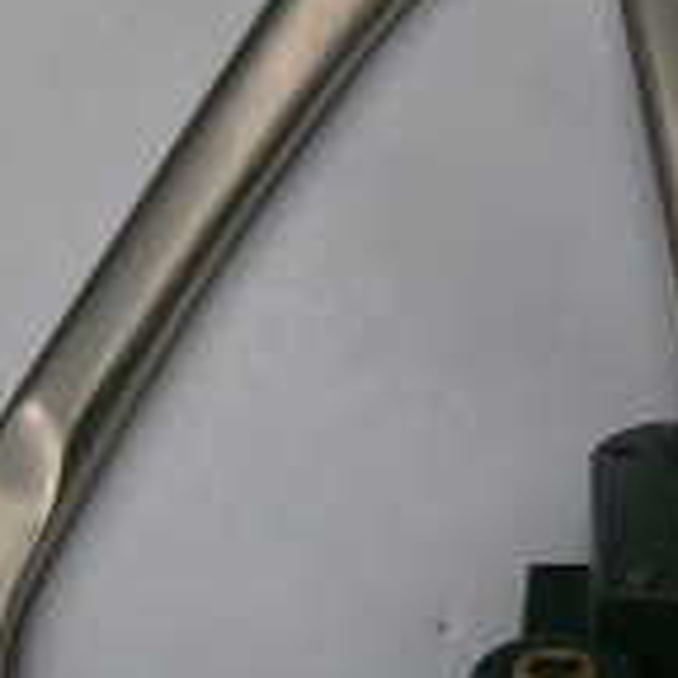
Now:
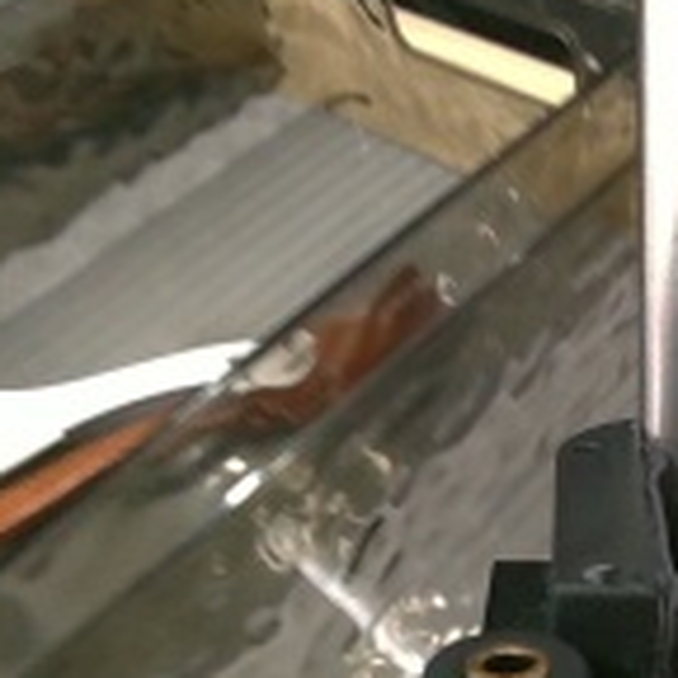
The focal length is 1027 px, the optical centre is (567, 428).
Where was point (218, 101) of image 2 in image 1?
out of view
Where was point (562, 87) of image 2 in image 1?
out of view
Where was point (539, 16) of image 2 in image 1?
out of view
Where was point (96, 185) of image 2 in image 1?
out of view
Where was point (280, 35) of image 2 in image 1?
out of view
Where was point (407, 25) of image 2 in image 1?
out of view
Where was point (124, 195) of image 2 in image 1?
out of view
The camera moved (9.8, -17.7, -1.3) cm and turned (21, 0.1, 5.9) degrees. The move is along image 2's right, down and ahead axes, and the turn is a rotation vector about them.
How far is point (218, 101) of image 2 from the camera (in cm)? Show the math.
Same point in image 1: out of view, so can't triangulate
Estimated depth ≈ 38.7 cm
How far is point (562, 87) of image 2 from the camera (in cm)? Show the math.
Same point in image 1: out of view, so can't triangulate
Estimated depth ≈ 33.2 cm
